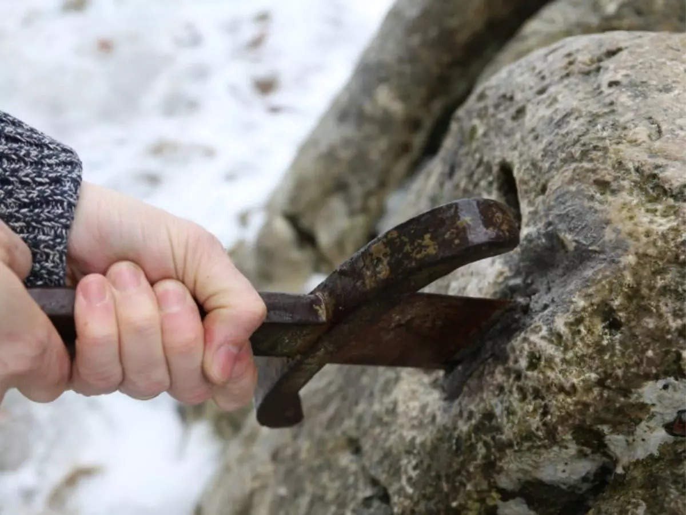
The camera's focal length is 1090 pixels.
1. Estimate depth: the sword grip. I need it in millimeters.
~524 millimetres.
